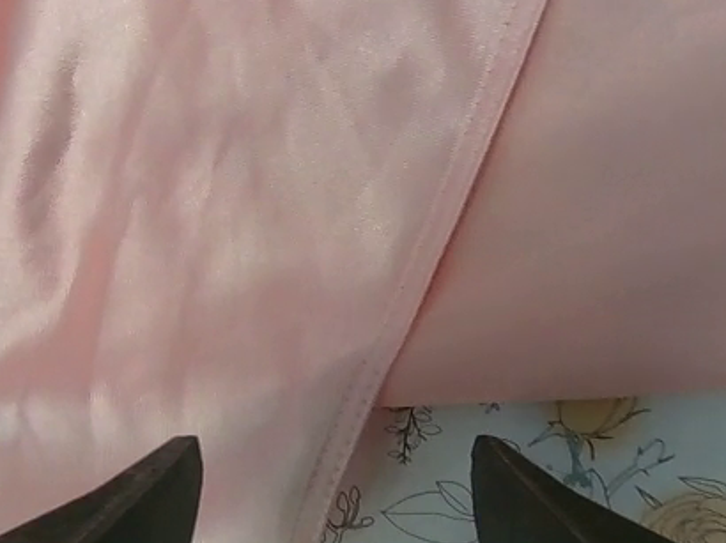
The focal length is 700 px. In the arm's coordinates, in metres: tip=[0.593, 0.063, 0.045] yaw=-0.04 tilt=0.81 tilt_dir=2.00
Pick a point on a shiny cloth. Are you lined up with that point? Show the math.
Shiny cloth: pixel (211, 152)
Where the gripper would land if it went straight down: (372, 431)
Error right in the picture ≈ -0.046 m
Error up in the picture ≈ 0.068 m
Picture right, in the arm's axes = (cos(yaw), sin(yaw)) = (cos(-0.04), sin(-0.04)) = (0.999, -0.040)
Picture up, in the arm's axes = (-sin(yaw), cos(yaw)) = (0.040, 0.999)
Move = error right × picture right + error up × picture up = -0.046 × (0.999, -0.040) + 0.068 × (0.040, 0.999) = (-0.043, 0.070) m
Goal = tip + move = (0.593, 0.063) + (-0.043, 0.070) = (0.550, 0.133) m
Length of the move = √((-0.043)² + 0.070²) = 0.082 m
Lined up (within 0.02 m)? 0.082 ≥ 0.02, so no
